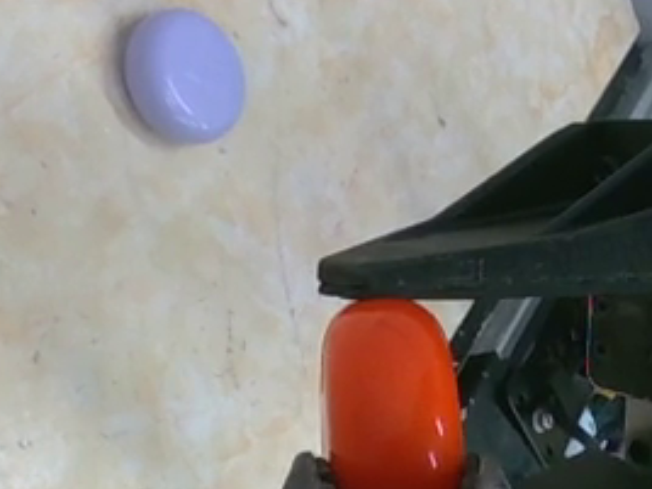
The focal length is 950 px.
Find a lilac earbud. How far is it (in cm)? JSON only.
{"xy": [181, 59], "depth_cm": 34.1}
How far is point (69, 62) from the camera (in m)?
0.327
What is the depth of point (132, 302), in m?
0.343
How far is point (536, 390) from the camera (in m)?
0.545
